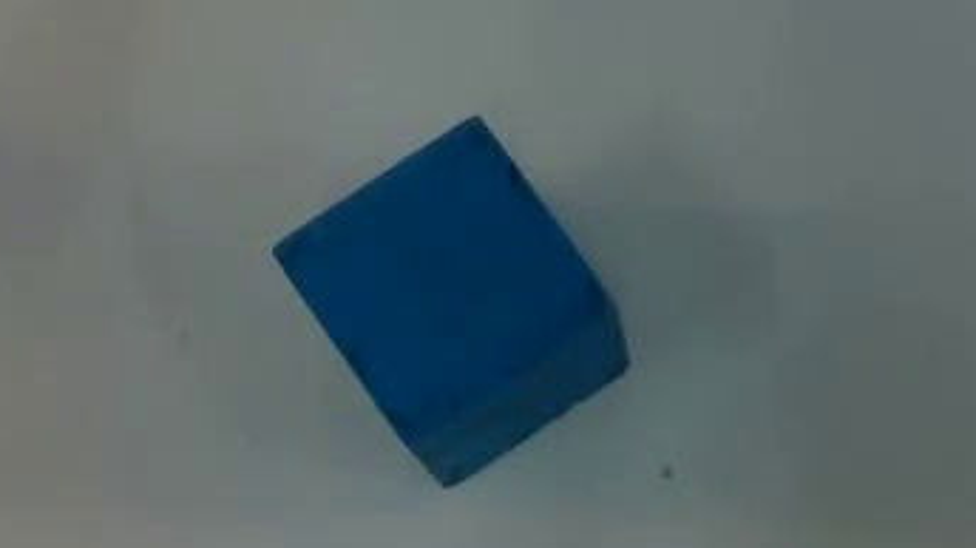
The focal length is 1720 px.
> Verify: width of the blue block > 7 cm?
A: No
B: Yes
A
